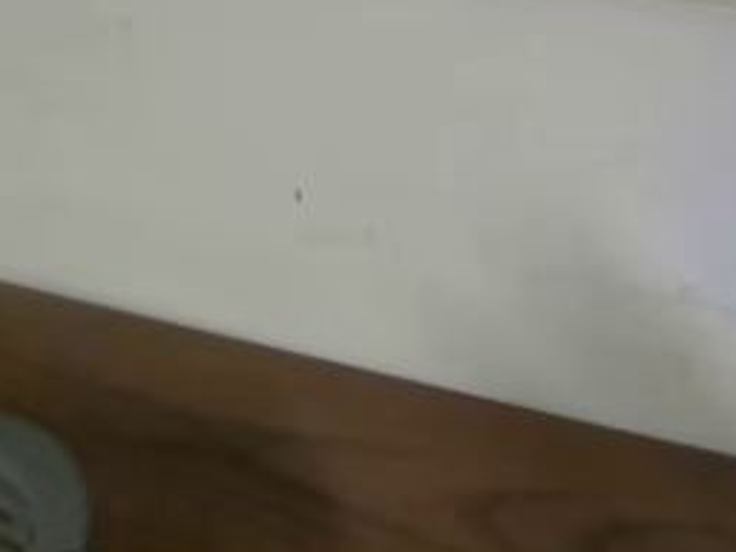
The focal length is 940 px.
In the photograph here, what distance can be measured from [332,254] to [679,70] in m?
0.30

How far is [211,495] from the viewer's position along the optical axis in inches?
27.70

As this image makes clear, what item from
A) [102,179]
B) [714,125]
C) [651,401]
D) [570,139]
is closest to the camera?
[714,125]

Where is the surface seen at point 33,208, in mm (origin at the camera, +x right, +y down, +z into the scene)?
(-276, -56, 807)

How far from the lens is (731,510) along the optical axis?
0.65m

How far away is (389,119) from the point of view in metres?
0.60

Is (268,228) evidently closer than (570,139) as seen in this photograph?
No

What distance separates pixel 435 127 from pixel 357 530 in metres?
0.29

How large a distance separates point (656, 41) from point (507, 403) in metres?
0.34

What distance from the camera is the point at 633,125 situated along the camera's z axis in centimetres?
53.6

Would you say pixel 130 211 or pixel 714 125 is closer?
pixel 714 125

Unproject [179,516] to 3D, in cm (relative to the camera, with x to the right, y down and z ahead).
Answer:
(-13.4, 17.4, 69.3)

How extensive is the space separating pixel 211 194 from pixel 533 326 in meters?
0.26

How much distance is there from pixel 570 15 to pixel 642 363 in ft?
0.89

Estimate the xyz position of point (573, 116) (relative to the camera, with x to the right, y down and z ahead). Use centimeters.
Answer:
(12.3, -9.5, 54.7)

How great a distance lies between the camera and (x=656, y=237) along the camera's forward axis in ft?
1.91

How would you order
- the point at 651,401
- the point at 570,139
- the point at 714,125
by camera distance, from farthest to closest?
the point at 651,401, the point at 570,139, the point at 714,125

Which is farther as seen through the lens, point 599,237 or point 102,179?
point 102,179

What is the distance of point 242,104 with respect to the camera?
0.64 meters

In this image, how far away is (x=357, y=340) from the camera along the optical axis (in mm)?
763

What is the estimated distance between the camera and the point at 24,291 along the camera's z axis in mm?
884

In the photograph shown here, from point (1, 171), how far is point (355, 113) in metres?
0.34

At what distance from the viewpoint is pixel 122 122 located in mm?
698
